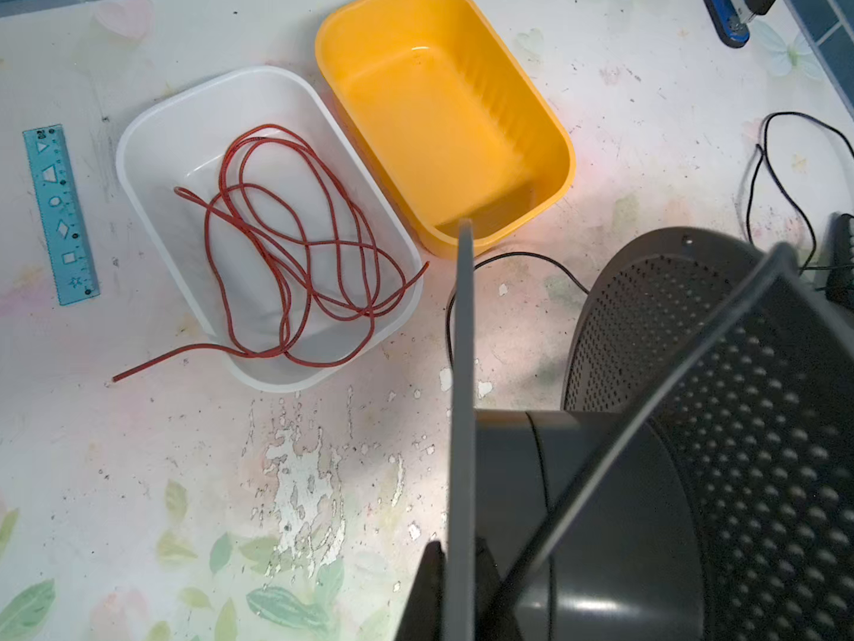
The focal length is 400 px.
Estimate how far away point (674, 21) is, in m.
0.512
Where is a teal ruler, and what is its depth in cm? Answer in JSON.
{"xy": [63, 225], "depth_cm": 35.1}
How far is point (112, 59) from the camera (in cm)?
38.9
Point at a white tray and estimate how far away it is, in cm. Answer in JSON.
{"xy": [174, 143], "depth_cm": 34.2}
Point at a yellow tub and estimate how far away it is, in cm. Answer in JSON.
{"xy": [462, 143], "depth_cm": 42.5}
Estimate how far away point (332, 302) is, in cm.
36.9
